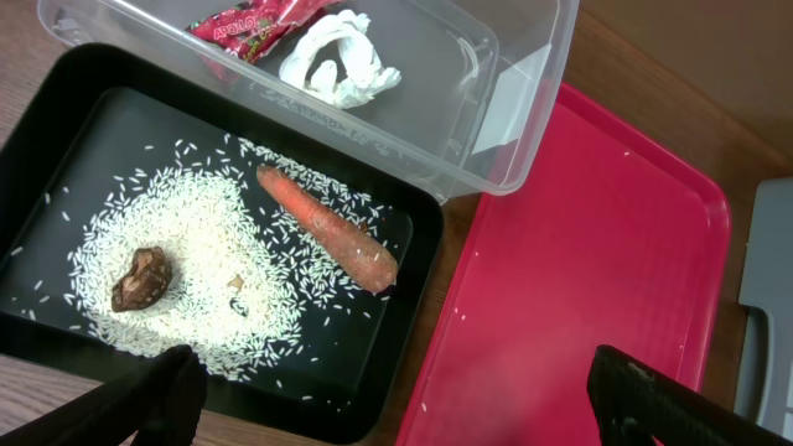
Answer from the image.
How far off is the black tray at pixel <114, 105> from the fingertips in each gripper direction, in millimetres? Reply in plain English.
The arm brings its fingertips to the black tray at pixel <114, 105> by translating the gripper 198 millimetres left, 24 millimetres up and 216 millimetres forward.
